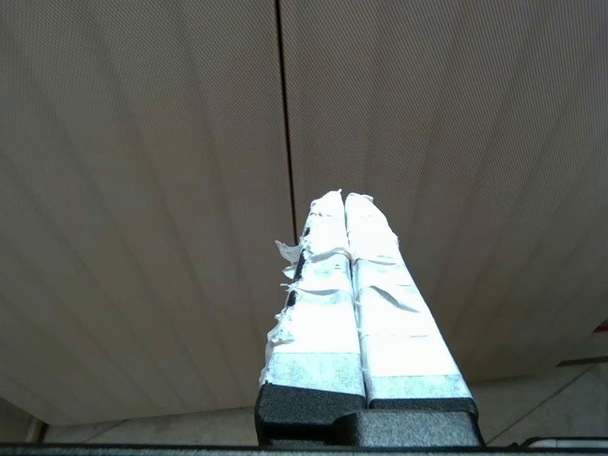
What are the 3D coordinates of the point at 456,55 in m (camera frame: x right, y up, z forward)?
(0.153, 0.173, 0.406)

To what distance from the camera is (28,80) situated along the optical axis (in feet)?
1.27

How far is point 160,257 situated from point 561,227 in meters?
0.57

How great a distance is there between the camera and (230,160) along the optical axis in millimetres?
472

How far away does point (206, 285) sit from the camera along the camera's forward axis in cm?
62.2

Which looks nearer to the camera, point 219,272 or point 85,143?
point 85,143

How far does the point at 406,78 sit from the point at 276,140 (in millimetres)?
153

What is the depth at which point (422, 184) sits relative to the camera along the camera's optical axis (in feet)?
1.72

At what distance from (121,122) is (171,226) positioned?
0.15 m

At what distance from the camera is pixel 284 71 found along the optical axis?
1.321 feet

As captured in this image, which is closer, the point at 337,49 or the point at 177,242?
the point at 337,49

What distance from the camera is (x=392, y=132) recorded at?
1.525 feet

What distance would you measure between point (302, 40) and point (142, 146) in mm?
206

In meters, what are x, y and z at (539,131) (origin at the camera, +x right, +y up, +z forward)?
(0.279, 0.115, 0.478)

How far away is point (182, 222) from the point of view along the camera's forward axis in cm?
53.4

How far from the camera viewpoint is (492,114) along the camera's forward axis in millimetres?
458

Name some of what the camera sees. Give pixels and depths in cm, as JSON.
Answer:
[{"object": "ribbed door", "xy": [92, 189], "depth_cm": 48.2}]
